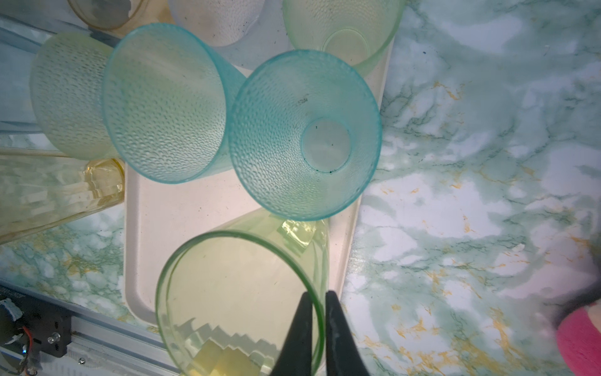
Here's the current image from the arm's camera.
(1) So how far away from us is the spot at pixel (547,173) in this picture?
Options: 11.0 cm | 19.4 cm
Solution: 19.4 cm
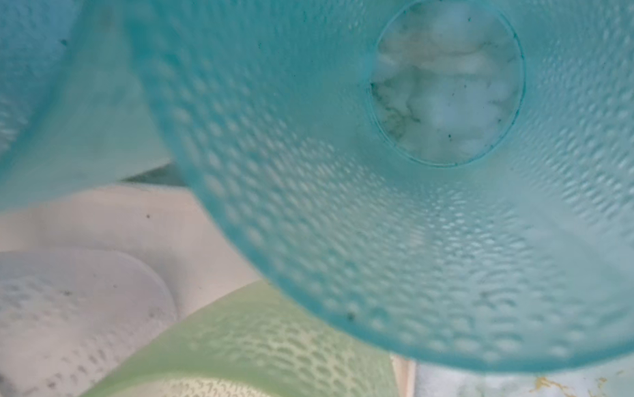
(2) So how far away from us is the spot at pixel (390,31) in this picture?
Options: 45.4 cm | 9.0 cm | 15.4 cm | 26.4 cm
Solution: 15.4 cm
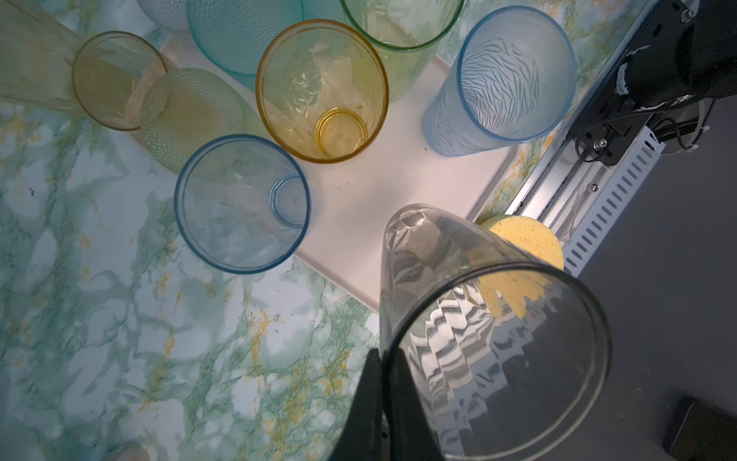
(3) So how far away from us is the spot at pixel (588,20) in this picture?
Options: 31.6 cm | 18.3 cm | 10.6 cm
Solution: 31.6 cm
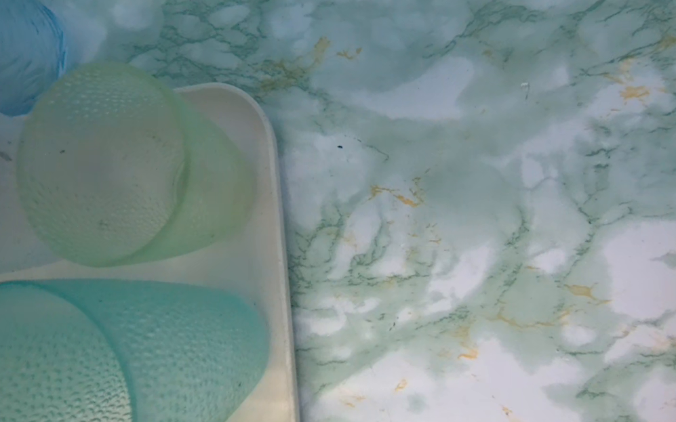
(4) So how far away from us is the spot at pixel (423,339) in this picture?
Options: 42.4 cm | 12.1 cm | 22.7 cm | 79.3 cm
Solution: 22.7 cm
